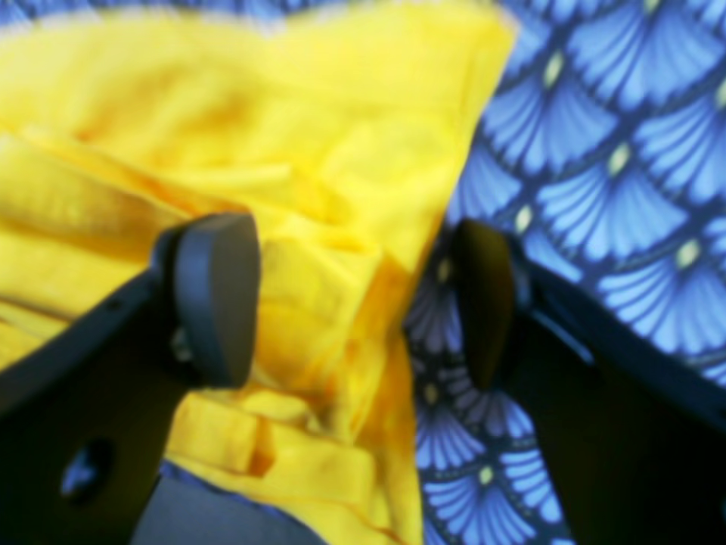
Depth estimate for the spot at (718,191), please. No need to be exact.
12 centimetres.

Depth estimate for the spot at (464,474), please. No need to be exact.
15 centimetres.

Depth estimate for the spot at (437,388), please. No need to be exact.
15 centimetres.

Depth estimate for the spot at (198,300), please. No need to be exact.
8 centimetres.

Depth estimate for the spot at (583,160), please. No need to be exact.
13 centimetres.

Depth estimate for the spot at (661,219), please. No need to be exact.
12 centimetres.

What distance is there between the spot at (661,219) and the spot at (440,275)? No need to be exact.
6 centimetres.

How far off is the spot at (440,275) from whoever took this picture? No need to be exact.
13 centimetres.

